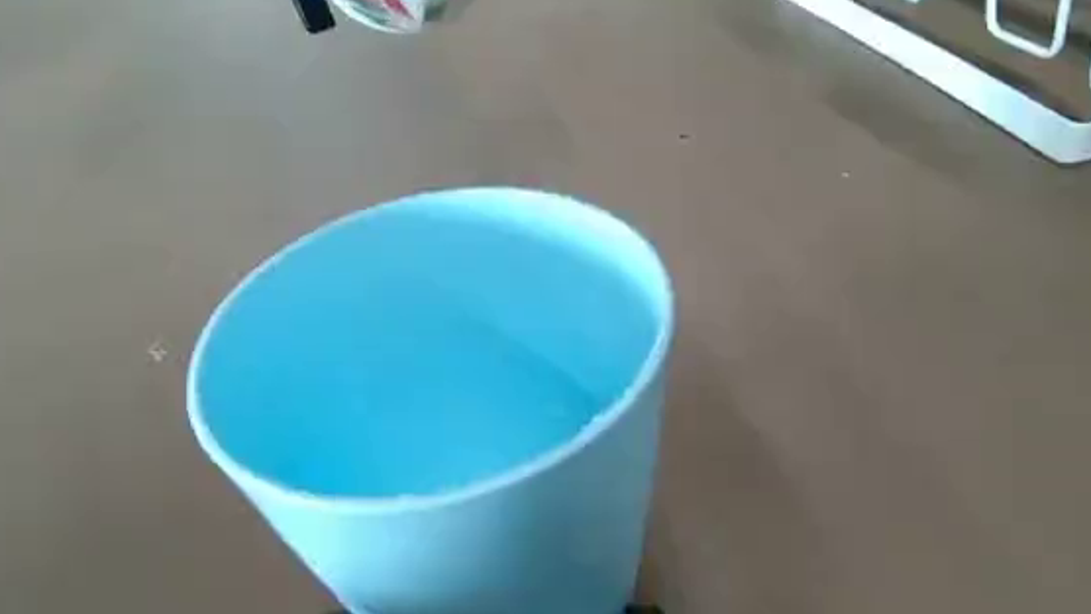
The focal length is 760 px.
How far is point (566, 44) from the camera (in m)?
0.414
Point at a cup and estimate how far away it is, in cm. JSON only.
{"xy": [444, 428], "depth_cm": 15.3}
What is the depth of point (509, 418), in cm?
15.4
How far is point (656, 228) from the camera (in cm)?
27.3
